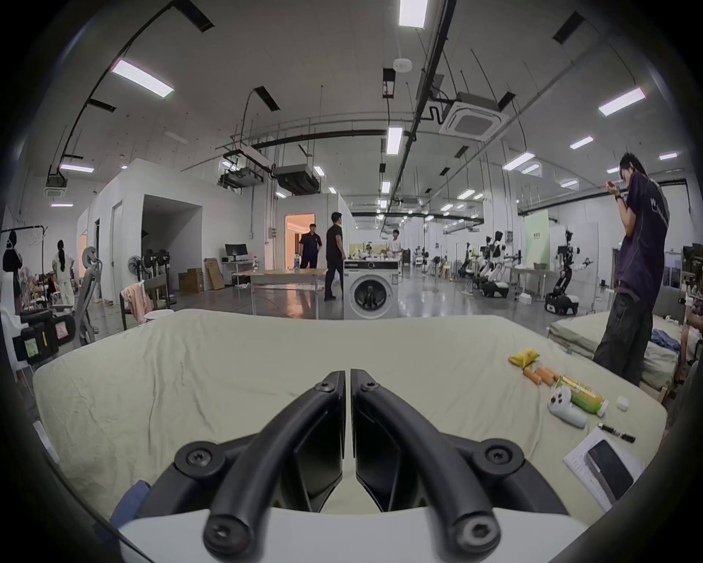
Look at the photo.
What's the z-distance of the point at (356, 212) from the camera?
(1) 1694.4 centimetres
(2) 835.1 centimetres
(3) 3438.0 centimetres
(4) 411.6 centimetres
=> 2
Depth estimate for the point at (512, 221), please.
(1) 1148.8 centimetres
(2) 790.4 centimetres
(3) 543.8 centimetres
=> 3
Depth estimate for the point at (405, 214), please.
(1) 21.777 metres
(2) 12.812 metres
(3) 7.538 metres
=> 3
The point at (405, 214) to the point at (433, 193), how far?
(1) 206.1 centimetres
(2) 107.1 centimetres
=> 1
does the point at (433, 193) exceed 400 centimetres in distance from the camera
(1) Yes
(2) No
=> 1
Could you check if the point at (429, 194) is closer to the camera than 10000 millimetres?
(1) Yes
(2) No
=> 1
